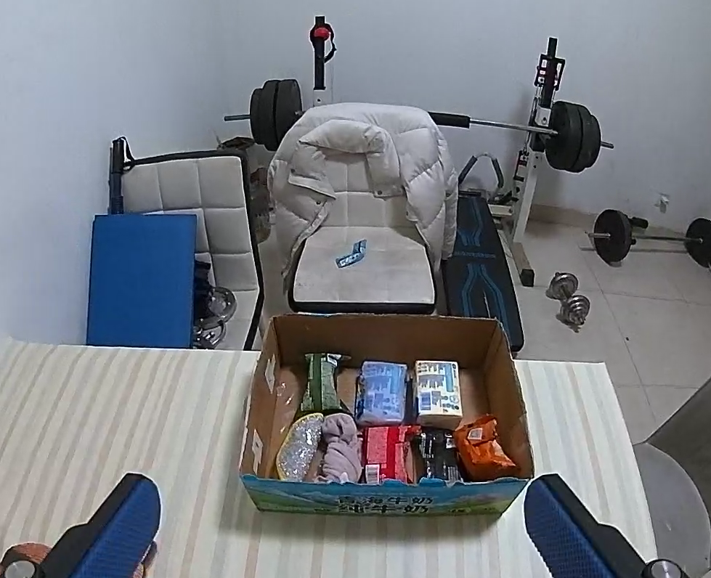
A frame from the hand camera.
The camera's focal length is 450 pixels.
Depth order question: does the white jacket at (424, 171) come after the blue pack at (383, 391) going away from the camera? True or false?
true
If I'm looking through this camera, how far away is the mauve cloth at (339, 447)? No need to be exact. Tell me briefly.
Depth: 505mm.
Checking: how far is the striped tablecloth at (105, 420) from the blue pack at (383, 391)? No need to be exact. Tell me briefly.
Best guess: 413mm.
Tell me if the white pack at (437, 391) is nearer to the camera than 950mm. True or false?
true
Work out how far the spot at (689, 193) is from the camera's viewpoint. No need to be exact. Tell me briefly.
Roughly 2026mm.
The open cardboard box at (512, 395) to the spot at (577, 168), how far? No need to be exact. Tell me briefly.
Close to 1457mm.
